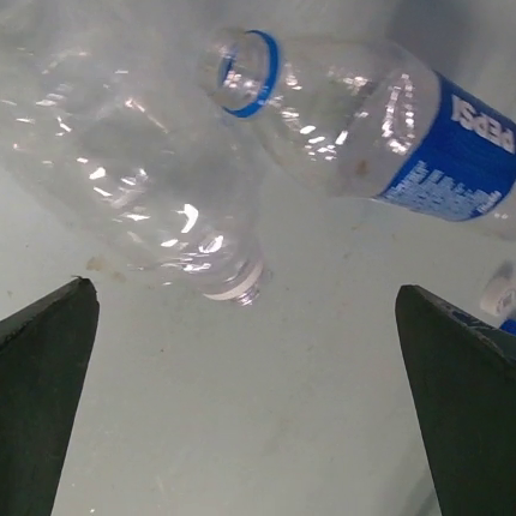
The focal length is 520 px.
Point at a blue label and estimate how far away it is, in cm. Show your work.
Location: (454, 181)
Edges: (433, 215), (487, 105)
Size in the image = √((487 − 433)² + (215 − 105)²) = 123 px
Real size ≈ 5.6 cm
Depth = focal length × real size / size in the image = 520 × 5.6 / 123 = 23.7 cm
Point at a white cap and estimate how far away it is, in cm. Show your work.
Location: (499, 295)
Edges: (491, 313), (509, 278)
Size in the image = √((509 − 491)² + (313 − 278)²) = 39 px
Real size ≈ 3.1 cm
Depth = focal length × real size / size in the image = 520 × 3.1 / 39 = 41.3 cm
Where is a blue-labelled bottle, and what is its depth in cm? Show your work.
Location: (369, 125)
Edges: (370, 197), (406, 52)
Size in the image = √((406 − 370)² + (197 − 52)²) = 149 px
Real size ≈ 6.1 cm
Depth = focal length × real size / size in the image = 520 × 6.1 / 149 = 21.3 cm
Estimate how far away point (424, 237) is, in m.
0.330
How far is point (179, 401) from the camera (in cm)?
27.3
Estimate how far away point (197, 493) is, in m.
0.313
